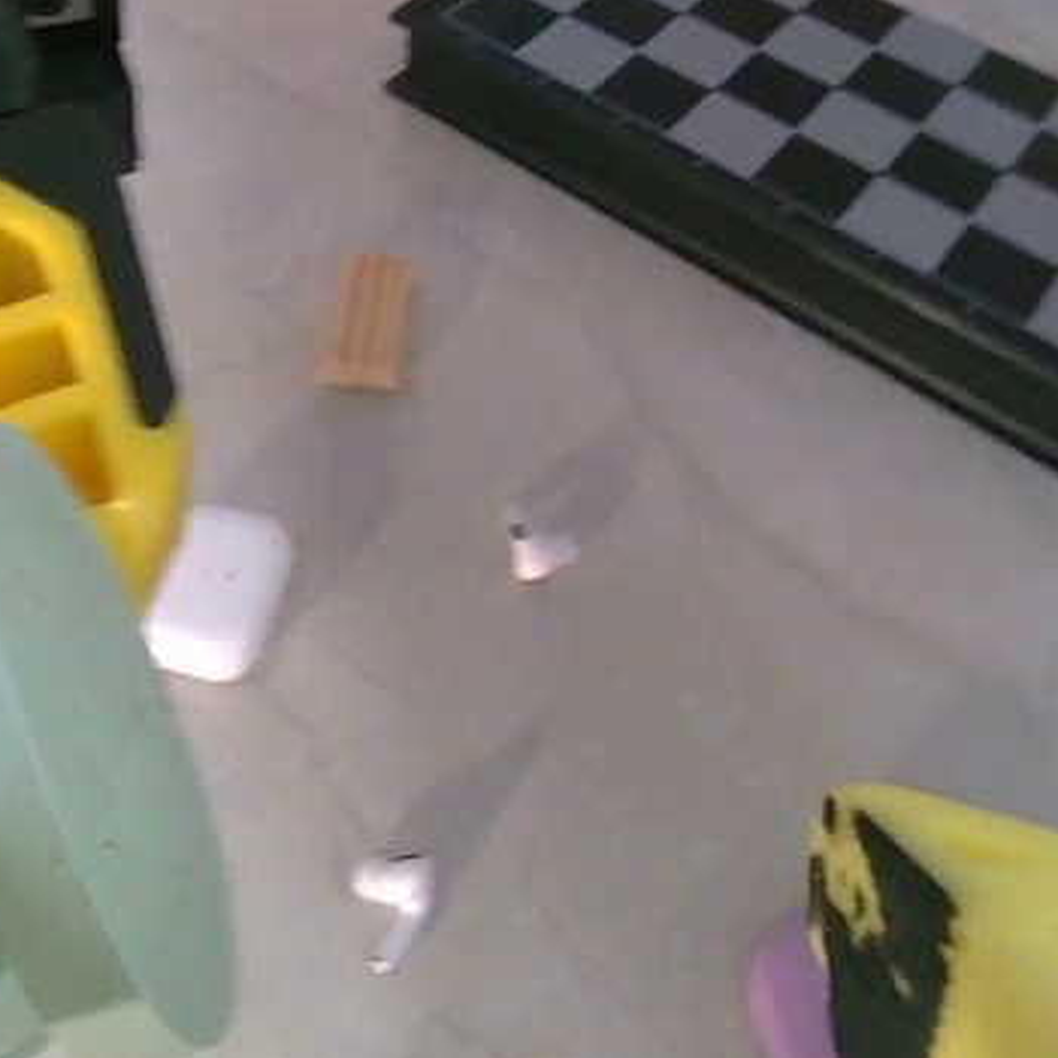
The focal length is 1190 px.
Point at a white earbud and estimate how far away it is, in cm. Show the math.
Pixel: (397, 884)
Endpoints: (392, 856), (392, 968)
Apparent size = 968 − 856 = 112 px
Actual size ≈ 3.0 cm
Distance from the camera = focal length × actual size / apparent size = 1190 × 3.0 / 112 = 31.9 cm
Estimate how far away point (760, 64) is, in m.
0.53
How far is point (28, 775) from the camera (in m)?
0.09
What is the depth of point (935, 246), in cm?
46.6
